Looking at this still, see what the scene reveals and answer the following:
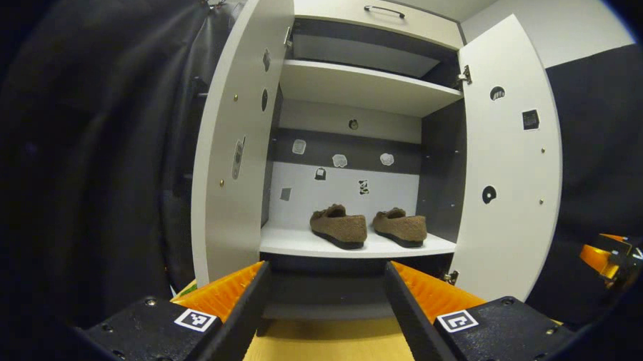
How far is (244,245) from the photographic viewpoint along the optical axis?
30.2cm

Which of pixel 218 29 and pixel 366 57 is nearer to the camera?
pixel 366 57

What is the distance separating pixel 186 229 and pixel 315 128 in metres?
0.599

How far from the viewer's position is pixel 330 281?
0.608 m

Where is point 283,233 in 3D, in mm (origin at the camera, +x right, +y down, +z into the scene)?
(-92, 149, 541)

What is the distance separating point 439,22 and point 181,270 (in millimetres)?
1252

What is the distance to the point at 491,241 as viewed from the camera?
1.128 ft

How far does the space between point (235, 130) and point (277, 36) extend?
0.238 meters

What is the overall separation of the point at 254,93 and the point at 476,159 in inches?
18.32

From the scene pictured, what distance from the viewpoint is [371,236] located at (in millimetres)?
566

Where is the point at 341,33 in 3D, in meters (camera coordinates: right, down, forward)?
(0.050, -0.443, 0.488)

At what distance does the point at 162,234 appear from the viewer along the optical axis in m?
0.624

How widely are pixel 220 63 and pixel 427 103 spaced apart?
58.8 cm

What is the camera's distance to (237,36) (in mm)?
168

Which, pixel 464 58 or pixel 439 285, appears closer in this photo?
pixel 439 285

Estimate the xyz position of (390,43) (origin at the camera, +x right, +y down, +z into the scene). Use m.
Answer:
(0.189, -0.428, 0.502)

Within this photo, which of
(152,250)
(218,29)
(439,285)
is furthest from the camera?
(218,29)

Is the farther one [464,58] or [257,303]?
[464,58]

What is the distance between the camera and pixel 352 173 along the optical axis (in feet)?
2.271

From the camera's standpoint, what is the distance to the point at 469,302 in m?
0.078

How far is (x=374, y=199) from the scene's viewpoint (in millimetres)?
699

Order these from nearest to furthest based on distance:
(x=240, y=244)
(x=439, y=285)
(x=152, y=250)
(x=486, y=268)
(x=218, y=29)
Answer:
(x=439, y=285)
(x=240, y=244)
(x=486, y=268)
(x=152, y=250)
(x=218, y=29)

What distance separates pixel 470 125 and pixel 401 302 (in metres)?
0.511
